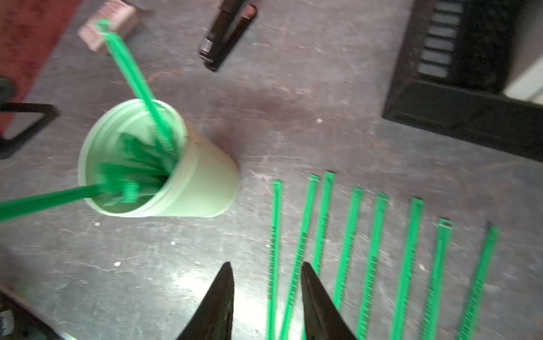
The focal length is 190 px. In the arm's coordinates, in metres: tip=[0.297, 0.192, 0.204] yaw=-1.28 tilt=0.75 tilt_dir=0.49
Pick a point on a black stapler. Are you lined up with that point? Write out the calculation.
Black stapler: pixel (215, 47)
Where the gripper would land if lowered vertically: (292, 241)
Offset right in the picture ≈ -0.128 m
Offset up in the picture ≈ 0.308 m
Picture right, in the arm's axes = (cos(yaw), sin(yaw)) = (cos(-1.28), sin(-1.28)) = (0.287, -0.958)
Picture up, in the arm's axes = (-sin(yaw), cos(yaw)) = (0.958, 0.287)
Move = offset right × picture right + offset up × picture up = -0.128 × (0.287, -0.958) + 0.308 × (0.958, 0.287) = (0.258, 0.211) m
New position = tip + move = (0.297, 0.192) + (0.258, 0.211) = (0.555, 0.403) m
Distance to move = √(0.258² + 0.211²) = 0.333 m
Lined up (within 0.02 m)? 0.333 ≥ 0.02, so no
